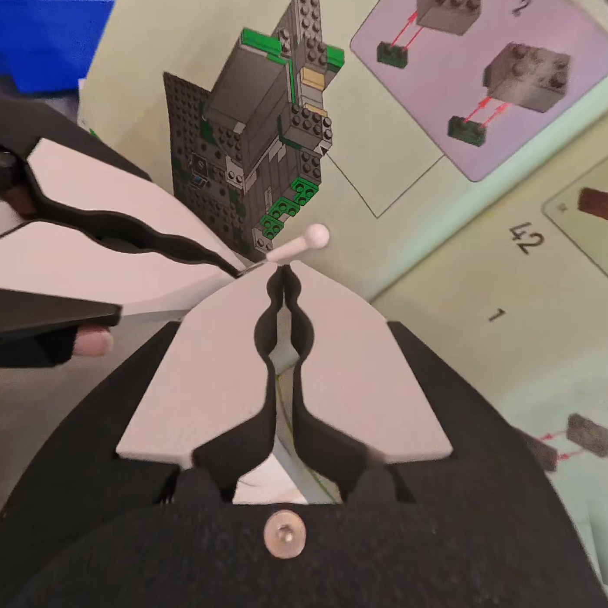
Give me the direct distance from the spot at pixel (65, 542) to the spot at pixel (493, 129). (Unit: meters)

0.14 meters.

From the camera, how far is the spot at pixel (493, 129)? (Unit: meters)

0.11 meters.

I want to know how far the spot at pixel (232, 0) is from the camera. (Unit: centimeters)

14 centimeters.

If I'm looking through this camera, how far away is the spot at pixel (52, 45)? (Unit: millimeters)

348 millimeters.

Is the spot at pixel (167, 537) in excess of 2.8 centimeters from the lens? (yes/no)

Yes.

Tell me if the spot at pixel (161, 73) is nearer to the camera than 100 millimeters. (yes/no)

No.

